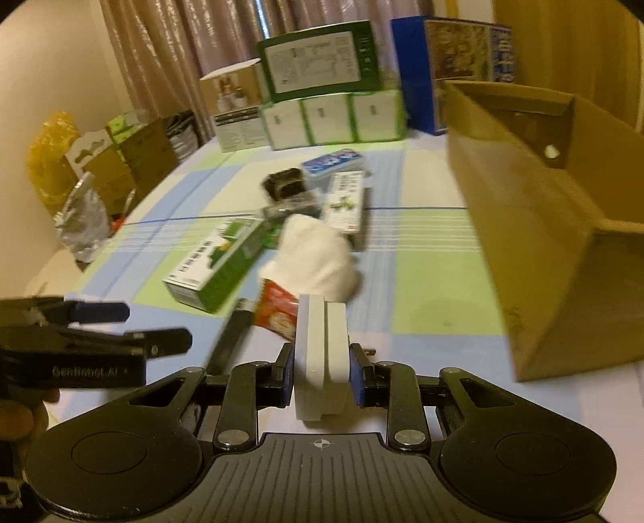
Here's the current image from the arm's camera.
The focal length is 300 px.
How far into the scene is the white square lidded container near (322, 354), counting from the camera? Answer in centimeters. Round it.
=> approximately 12 cm
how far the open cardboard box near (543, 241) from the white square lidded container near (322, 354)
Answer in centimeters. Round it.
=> approximately 13 cm
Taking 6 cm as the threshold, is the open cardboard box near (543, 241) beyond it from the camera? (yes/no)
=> yes
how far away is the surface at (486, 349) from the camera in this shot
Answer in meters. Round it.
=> approximately 0.20 m
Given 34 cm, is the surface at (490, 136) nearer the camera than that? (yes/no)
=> yes
